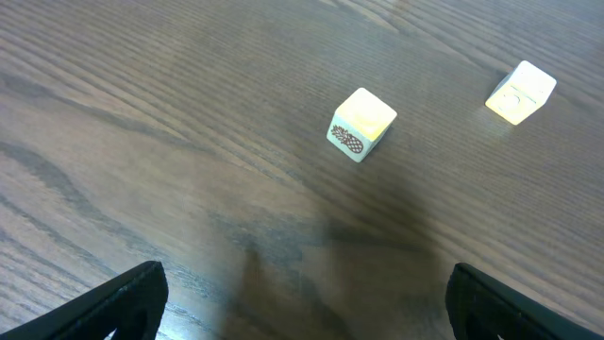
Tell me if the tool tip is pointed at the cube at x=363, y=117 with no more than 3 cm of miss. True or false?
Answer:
false
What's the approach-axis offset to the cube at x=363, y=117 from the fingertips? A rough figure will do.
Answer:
11 cm
